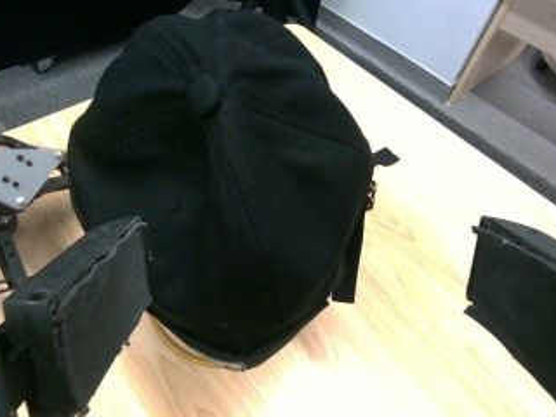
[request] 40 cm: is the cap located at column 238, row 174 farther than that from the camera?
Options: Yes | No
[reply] No
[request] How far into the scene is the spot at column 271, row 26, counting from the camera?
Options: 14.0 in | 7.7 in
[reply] 7.7 in
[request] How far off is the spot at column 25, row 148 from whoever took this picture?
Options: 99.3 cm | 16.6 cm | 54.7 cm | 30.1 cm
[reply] 30.1 cm
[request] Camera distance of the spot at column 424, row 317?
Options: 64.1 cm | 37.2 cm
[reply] 37.2 cm
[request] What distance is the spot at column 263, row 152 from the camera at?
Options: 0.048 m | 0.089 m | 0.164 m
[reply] 0.164 m
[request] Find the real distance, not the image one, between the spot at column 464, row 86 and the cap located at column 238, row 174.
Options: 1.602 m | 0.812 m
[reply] 1.602 m
